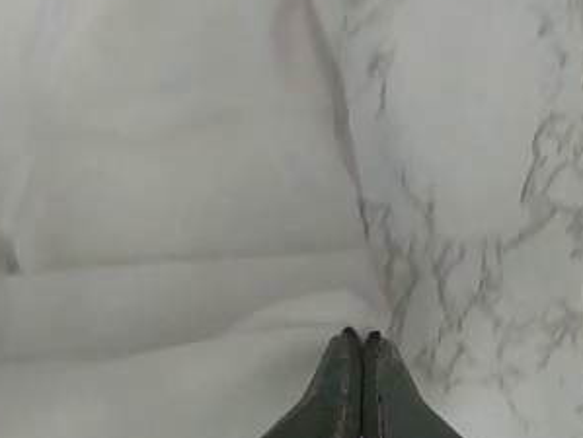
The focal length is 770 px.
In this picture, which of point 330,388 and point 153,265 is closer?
point 330,388

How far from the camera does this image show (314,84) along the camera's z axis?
28.8cm

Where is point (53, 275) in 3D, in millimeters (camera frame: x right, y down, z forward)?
(-92, 23, 310)

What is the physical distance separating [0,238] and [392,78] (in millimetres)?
167

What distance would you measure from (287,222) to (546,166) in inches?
3.81

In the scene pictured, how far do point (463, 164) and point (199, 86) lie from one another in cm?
10.5

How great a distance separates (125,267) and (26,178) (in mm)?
55

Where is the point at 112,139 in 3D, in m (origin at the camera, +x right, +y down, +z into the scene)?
(-0.069, -0.031, 0.306)

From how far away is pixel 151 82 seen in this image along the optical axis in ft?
0.997

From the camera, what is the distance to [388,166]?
27.9 cm

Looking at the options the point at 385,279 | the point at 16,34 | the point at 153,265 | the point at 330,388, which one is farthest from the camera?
the point at 16,34

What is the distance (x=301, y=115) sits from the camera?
28.9cm

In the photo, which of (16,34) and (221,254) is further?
(16,34)

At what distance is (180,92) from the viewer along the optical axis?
30.1 cm

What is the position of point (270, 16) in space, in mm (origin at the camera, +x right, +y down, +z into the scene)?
(-7, -77, 294)

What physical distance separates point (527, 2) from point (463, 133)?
0.173 feet

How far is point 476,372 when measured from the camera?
26.6 cm

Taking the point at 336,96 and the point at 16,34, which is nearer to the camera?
the point at 336,96

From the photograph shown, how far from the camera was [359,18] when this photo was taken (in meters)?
0.286

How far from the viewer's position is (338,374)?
0.121 m

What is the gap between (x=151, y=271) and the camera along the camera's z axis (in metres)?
0.299

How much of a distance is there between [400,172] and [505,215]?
41mm

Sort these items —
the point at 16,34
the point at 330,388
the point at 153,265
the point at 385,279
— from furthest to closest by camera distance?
1. the point at 16,34
2. the point at 153,265
3. the point at 385,279
4. the point at 330,388
